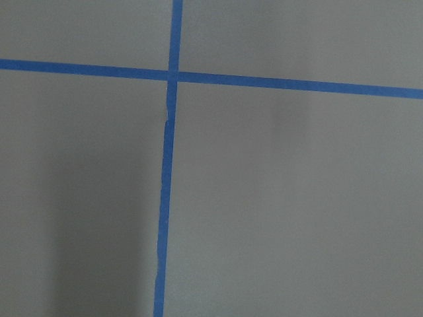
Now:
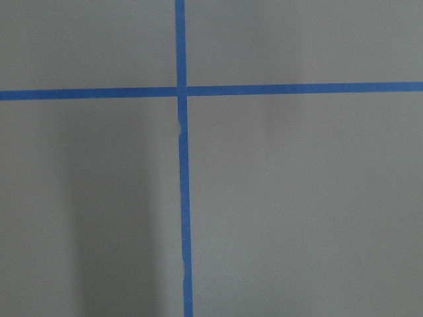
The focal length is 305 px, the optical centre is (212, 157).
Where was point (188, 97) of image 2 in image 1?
[178, 82]
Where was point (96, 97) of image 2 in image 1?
[81, 73]
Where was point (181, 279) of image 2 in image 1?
[153, 276]
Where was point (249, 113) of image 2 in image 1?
[241, 105]
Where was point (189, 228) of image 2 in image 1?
[167, 222]
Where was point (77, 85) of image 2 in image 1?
[62, 59]
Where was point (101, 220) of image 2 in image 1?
[73, 205]
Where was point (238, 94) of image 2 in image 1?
[232, 84]
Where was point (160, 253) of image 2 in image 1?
[134, 246]
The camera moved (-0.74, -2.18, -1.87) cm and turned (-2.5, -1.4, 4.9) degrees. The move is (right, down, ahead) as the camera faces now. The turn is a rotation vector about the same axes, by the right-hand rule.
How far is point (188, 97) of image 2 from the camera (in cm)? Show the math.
Same point in image 1: (178, 82)
Lens distortion: small
With the camera's turn undone = (178, 82) rotated by (2.5, 1.4, -4.9) degrees = (178, 71)
Parallax in y = 71 - 97 = -26 px
Pixels from centre = 71 - 157 = -86 px
Depth = (focal length * move down - pixels from centre * move ahead) / parallax = (305 * (-2.18) - (-86) * (-1.87)) / (-26) = (-664.9 - 160.82) / (-26) = -825.72 / (-26) = 31.8 cm
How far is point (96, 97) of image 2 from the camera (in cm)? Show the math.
Same point in image 1: (81, 73)
Lens distortion: small
With the camera's turn undone = (81, 73) rotated by (2.5, 1.4, -4.9) degrees = (81, 71)
Parallax in y = 71 - 97 = -26 px
Pixels from centre = 71 - 157 = -86 px
Depth = (focal length * move down - pixels from centre * move ahead) / parallax = (305 * (-2.18) - (-86) * (-1.87)) / (-26) = (-664.9 - 160.82) / (-26) = -825.72 / (-26) = 31.8 cm
